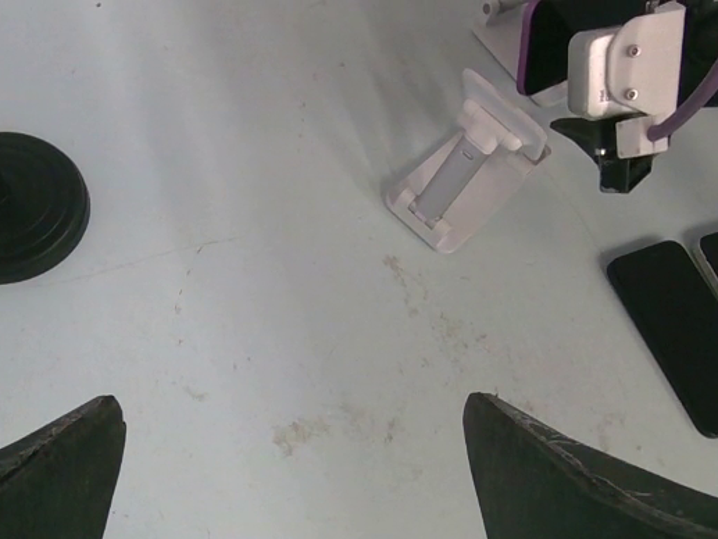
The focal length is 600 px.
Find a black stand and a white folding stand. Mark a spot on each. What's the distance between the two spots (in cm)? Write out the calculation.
Black stand: pixel (0, 193), depth ≈ 38.4 cm
White folding stand: pixel (446, 200), depth ≈ 41.4 cm
Difference in the image plane ≈ 29.5 cm
Depth difference = 41.4 - 38.4 = 3.0 cm
Distance = √(difference in the image plane² + depth difference²) = √(29.5² + 3.0²) = 29.7 cm
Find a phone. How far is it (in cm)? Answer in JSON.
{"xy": [688, 329], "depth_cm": 44.1}
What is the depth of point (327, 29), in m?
0.51
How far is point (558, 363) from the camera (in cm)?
42.3
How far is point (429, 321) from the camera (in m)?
0.42
